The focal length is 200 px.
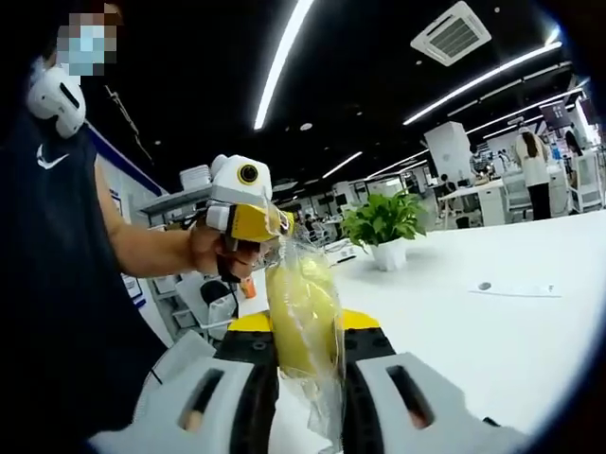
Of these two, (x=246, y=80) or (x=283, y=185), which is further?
(x=283, y=185)

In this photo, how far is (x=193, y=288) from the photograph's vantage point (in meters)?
1.347

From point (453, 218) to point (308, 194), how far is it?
3.977 metres

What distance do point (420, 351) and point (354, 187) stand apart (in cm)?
558.3

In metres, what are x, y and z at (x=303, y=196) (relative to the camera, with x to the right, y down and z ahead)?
(-0.032, -0.785, 5.822)

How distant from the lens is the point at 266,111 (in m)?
2.412

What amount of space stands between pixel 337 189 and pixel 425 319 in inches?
219.09

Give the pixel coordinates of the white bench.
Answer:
[492,331]

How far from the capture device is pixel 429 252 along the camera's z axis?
30.29 inches

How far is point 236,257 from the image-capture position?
0.236m

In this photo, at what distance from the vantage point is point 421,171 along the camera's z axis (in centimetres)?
515.2

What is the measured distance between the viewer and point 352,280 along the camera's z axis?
809mm

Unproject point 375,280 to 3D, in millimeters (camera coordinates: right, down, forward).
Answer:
(276, 224, 721)

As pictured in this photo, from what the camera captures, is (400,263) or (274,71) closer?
(400,263)

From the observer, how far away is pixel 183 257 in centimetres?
26.5

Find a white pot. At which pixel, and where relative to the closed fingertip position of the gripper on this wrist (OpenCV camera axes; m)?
[389,255], offset (0.330, 0.077, 0.615)

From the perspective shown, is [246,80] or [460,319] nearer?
[460,319]

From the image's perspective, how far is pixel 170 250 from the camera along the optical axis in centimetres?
26.4

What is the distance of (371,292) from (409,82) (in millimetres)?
3579
